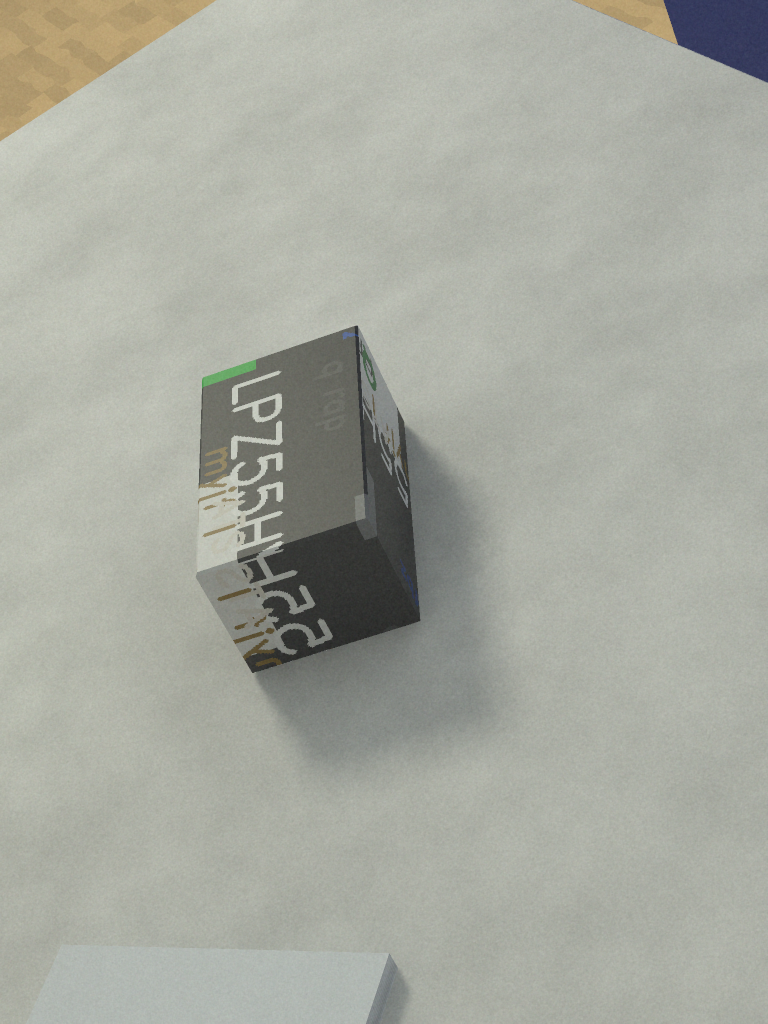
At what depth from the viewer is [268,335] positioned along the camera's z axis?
736 millimetres

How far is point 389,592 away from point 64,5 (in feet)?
9.403

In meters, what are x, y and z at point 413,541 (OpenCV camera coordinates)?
(0.008, 0.008, 0.629)

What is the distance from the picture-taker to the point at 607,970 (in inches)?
19.61

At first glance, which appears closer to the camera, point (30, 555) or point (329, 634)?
point (329, 634)

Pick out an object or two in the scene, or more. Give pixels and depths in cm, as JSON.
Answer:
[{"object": "box", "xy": [305, 502], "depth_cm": 59.6}]

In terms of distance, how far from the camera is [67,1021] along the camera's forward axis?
538mm

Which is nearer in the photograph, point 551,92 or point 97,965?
point 97,965

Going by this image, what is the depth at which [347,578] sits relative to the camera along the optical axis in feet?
1.948

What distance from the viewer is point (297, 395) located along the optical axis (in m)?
0.633

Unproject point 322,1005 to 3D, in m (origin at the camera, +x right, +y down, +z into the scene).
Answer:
(-0.014, 0.113, 0.513)

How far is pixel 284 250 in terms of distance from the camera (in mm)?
771

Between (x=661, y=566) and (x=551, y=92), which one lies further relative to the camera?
(x=551, y=92)

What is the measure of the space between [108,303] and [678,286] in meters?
0.219

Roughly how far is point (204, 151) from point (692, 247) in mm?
234

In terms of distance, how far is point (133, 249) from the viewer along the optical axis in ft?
2.657

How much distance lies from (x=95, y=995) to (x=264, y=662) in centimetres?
11.0

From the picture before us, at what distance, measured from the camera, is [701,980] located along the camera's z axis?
19.17 inches
